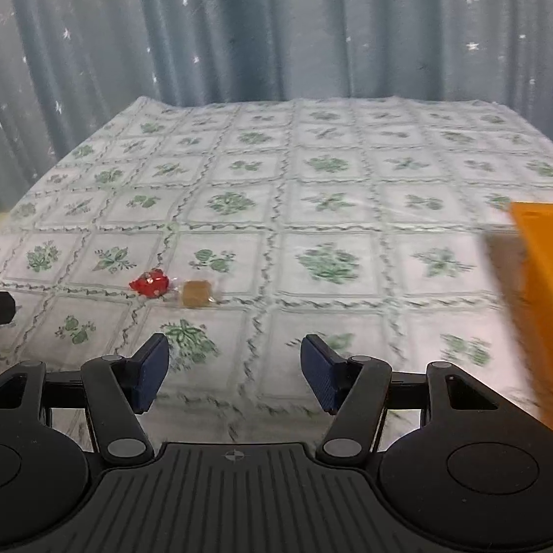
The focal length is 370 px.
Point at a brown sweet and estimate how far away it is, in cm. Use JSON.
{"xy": [195, 296], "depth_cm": 28.6}
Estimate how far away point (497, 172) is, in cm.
36.1
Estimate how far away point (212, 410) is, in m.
0.217
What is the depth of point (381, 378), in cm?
8.2
